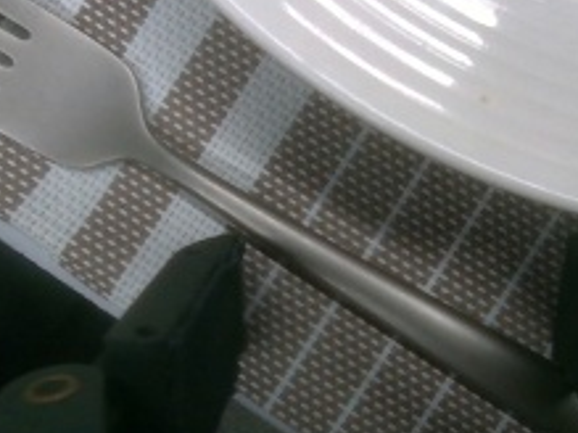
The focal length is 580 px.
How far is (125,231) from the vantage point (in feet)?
0.437

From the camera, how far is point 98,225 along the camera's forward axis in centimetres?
13.3

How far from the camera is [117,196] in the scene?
0.133 m

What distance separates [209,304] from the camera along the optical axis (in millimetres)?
83

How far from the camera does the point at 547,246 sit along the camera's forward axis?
4.93 inches

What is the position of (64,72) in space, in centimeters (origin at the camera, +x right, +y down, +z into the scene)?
(-4.8, -3.1, 13.1)

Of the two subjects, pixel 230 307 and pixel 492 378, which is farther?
pixel 492 378

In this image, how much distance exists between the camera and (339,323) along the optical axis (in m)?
0.128

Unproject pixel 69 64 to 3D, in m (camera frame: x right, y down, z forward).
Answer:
(-0.047, -0.033, 0.131)

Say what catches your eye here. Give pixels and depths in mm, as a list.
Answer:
- metal fork [54,77]: 131 mm
- striped placemat [344,223]: 129 mm

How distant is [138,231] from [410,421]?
75 millimetres

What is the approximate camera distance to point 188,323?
0.075 m

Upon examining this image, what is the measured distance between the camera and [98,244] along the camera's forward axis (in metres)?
0.134

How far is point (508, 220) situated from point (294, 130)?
0.172 feet

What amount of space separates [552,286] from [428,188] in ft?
0.118

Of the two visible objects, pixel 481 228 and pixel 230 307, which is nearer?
pixel 230 307

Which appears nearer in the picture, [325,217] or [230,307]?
[230,307]

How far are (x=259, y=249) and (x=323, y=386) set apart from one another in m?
0.034
